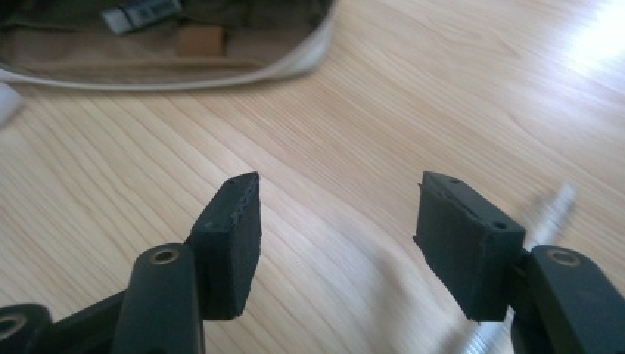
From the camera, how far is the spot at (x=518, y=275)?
67mm, roughly.
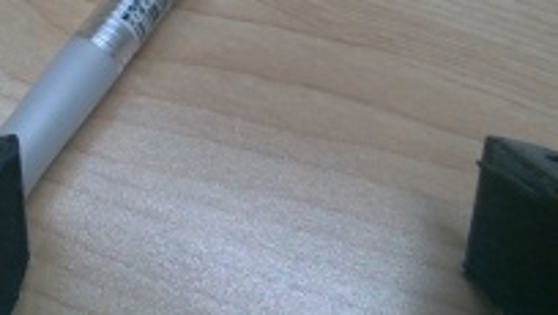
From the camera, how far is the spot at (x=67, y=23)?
123mm, roughly.
